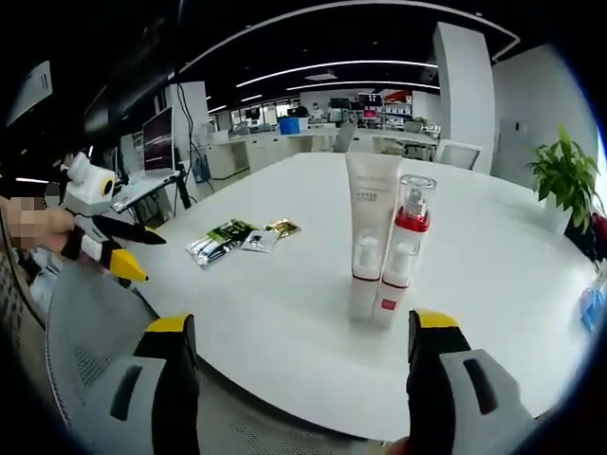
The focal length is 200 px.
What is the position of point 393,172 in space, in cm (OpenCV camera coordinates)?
(9.4, -5.6, 18.5)

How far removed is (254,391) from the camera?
0.504ft

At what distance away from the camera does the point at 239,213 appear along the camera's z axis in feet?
1.741

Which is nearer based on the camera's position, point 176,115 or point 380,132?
point 380,132

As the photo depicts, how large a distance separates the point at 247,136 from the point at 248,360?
362.2 cm

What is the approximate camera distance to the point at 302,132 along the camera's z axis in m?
2.696

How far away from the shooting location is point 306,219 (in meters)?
0.465

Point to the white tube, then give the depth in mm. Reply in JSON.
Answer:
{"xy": [371, 221], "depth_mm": 215}

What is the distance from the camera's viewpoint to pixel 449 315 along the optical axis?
0.198 meters

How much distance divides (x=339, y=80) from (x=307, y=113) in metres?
1.387

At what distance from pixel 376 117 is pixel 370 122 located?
0.685ft

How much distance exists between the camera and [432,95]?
12.014 feet

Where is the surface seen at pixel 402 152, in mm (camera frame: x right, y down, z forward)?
(2043, -1527, 3474)

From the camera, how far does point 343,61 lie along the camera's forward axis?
10.684ft

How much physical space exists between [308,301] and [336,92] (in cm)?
597.5

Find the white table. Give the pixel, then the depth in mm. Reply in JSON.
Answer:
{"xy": [284, 313], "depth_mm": 249}

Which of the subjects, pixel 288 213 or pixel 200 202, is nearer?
pixel 288 213

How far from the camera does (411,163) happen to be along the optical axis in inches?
33.95
